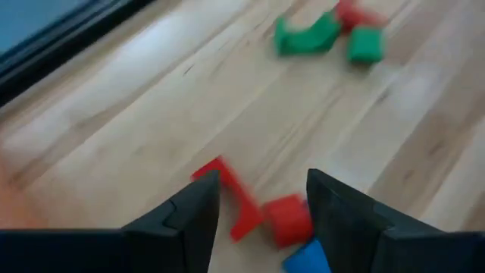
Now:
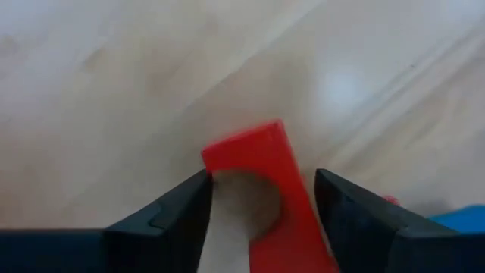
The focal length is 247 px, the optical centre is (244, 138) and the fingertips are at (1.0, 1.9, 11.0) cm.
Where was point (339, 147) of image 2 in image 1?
[260, 176]
